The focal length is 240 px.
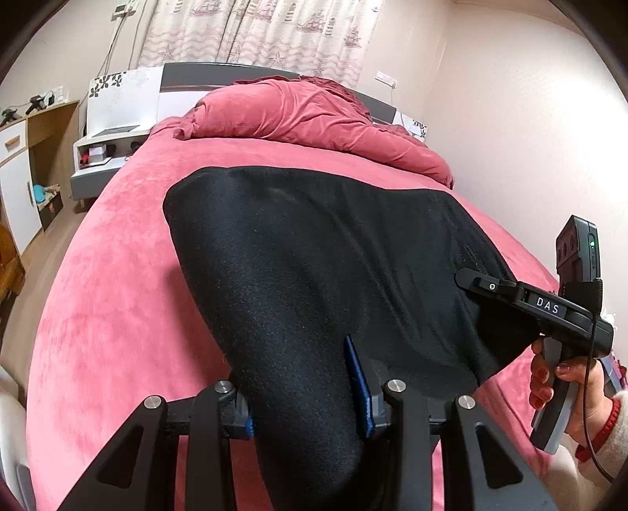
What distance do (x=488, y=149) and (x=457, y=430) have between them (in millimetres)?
2214

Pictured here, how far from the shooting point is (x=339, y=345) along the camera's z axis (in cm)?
11.1

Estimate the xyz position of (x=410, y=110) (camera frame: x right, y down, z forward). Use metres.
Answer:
(0.961, -1.559, 1.791)

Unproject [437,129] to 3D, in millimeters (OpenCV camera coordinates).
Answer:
(1233, -1389, 1813)

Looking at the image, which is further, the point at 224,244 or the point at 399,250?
the point at 399,250

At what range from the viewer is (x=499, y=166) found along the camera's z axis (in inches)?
52.70

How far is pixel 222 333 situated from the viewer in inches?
4.17

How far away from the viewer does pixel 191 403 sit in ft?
0.23

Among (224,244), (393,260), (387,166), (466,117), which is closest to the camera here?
(224,244)

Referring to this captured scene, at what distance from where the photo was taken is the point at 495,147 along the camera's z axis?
4.331 feet

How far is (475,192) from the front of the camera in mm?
1592

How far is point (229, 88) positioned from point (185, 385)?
1.11 meters

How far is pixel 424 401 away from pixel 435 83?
9.209 ft

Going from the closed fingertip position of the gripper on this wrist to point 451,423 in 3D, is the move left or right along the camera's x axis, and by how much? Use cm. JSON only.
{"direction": "right", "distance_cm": 4.8}

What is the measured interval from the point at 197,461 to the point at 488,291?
0.22 metres

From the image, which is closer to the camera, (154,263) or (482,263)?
(482,263)

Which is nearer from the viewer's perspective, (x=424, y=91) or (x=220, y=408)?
(x=220, y=408)

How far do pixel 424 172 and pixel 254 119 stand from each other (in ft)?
3.17

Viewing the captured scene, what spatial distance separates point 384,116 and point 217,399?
2.23 metres

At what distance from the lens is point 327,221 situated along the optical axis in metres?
0.18

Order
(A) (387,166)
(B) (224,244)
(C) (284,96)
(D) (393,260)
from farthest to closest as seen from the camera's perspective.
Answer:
(A) (387,166)
(C) (284,96)
(D) (393,260)
(B) (224,244)

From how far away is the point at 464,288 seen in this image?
0.17 metres

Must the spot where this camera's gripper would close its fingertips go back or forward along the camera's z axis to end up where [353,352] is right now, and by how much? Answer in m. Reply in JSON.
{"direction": "back", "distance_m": 0.029}

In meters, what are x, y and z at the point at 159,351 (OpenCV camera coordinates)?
(-0.133, 0.069, 0.177)

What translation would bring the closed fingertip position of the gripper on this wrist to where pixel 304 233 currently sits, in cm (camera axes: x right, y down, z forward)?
(-0.4, -6.2, 3.5)

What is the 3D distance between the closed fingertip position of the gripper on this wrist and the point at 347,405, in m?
0.05

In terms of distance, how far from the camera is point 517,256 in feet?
2.25
